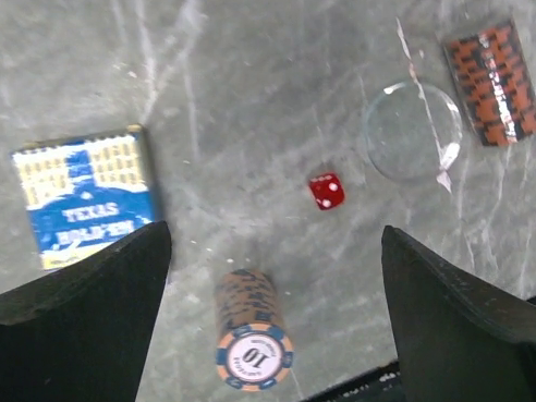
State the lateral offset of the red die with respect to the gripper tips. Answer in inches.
My estimate is 1.0 in to the right.

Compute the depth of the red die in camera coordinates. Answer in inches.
The depth is 11.1 in.

